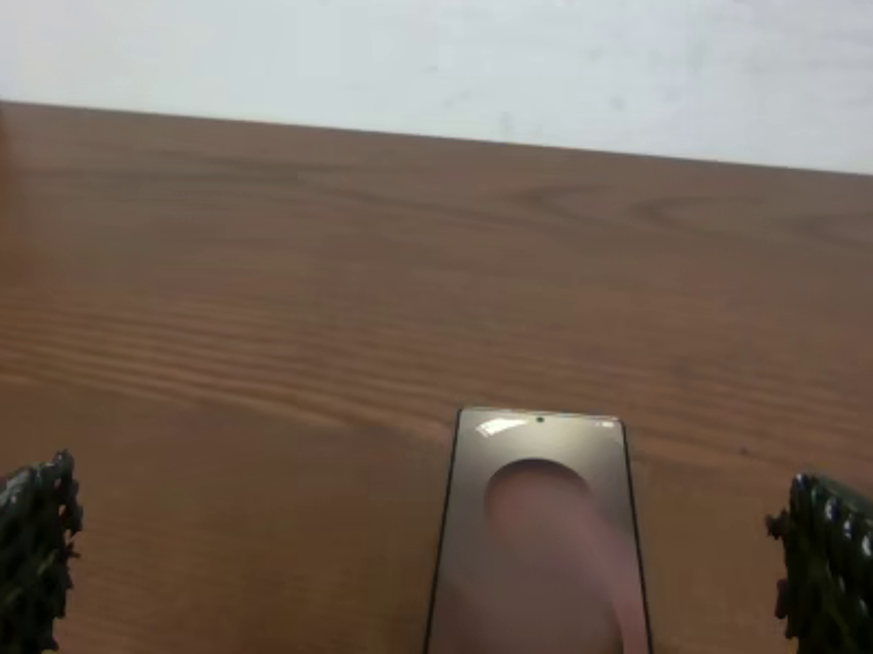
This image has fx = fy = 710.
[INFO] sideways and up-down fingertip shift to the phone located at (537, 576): Right 1 inch and down 6 inches.
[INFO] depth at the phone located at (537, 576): 11 inches.
